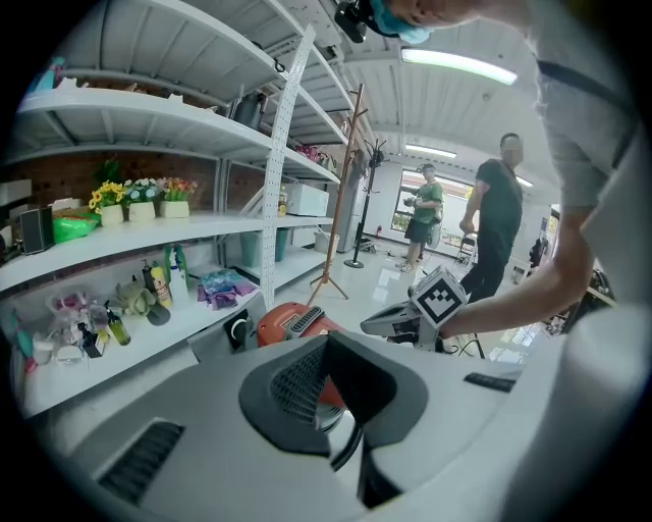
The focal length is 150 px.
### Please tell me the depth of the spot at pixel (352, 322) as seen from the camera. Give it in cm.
102.4

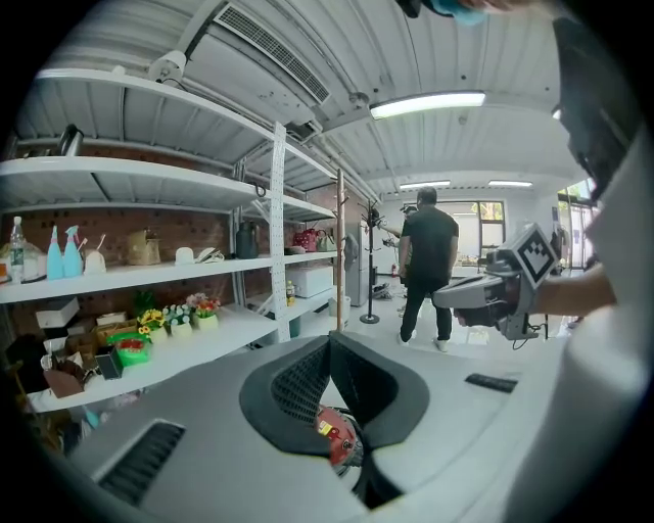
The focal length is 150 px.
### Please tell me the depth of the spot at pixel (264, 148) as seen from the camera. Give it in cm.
101.1

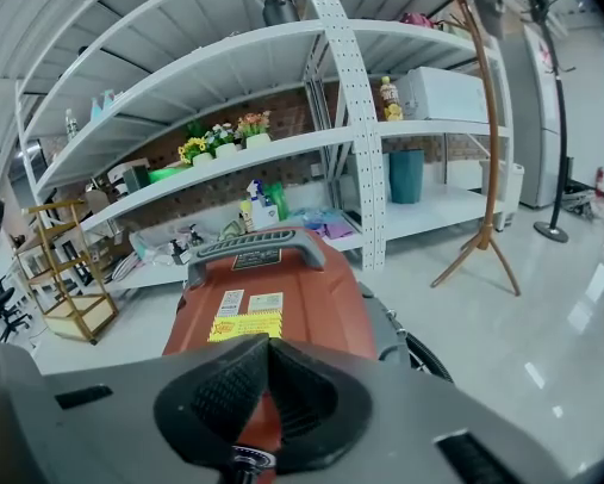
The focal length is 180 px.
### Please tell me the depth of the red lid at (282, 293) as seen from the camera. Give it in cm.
16.0

